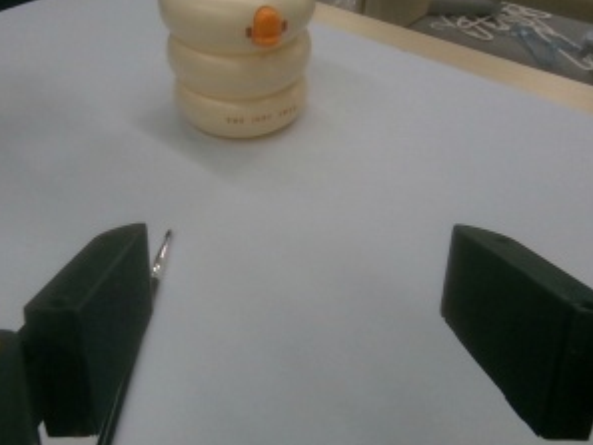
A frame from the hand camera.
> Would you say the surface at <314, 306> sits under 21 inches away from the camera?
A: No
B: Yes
B: Yes
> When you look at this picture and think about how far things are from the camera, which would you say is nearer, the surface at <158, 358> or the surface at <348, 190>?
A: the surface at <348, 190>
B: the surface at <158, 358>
B: the surface at <158, 358>
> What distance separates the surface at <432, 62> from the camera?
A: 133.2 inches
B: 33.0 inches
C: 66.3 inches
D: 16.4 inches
D: 16.4 inches
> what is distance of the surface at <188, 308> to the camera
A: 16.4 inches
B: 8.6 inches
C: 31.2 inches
B: 8.6 inches
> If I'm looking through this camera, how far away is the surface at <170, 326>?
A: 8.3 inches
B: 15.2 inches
A: 8.3 inches
